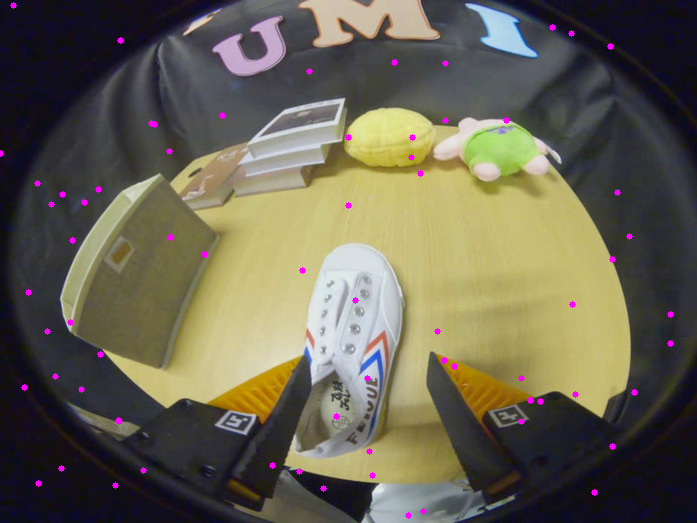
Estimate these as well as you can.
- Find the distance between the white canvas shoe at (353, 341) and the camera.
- It's about 19.3 cm away.
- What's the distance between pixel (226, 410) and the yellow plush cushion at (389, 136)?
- Straight line: 43.0 cm.
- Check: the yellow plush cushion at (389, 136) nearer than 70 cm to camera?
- Yep
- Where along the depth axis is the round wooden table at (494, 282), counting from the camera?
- Maybe 24.7 cm.
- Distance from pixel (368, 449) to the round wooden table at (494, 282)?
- approx 26.2 cm
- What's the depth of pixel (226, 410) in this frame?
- I'd estimate 7.1 cm.
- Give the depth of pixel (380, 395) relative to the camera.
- It's 16.9 cm away.
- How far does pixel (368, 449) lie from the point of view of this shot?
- Depth: 16.7 cm.
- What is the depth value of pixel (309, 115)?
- Close to 41.2 cm.
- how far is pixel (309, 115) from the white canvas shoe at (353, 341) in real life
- Estimated: 49.7 cm.
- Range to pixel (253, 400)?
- About 8.9 cm.
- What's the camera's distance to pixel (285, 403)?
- Maybe 9.3 cm.
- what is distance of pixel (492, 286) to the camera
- That's 24.5 cm.
